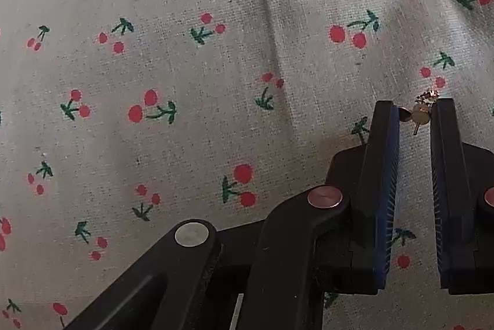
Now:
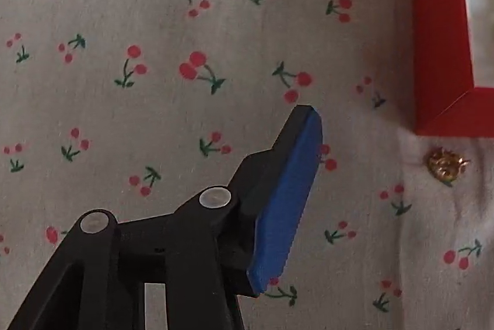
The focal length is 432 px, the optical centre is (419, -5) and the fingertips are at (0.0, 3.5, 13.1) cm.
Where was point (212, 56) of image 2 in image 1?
out of view
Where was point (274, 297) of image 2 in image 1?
[155, 117]
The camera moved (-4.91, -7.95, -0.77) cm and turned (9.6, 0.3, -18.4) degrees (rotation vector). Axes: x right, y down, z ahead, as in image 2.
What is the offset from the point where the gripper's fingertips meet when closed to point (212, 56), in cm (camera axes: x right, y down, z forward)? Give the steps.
Match in image 1: out of view, so can't triangulate
Depth ≈ 15.5 cm
Right of the camera ≈ -8.2 cm
Down from the camera ≈ 2.4 cm
Offset = (right, down, depth) - fingertips = (-8.2, 2.4, 15.5) - (0.0, 3.5, 13.1) = (-8.2, -1.1, 2.4) cm
Between the fingers? no
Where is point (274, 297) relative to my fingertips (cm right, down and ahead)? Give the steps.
Match in image 1: (155, 117)
Lens distortion: too large to triangulate
Depth ≈ 12.2 cm
Right of the camera ≈ -5.3 cm
Down from the camera ≈ 10.9 cm
Offset = (right, down, depth) - fingertips = (-5.3, 10.9, 12.2) - (0.0, 3.5, 13.1) = (-5.3, 7.4, -0.9) cm
Between the fingers? no
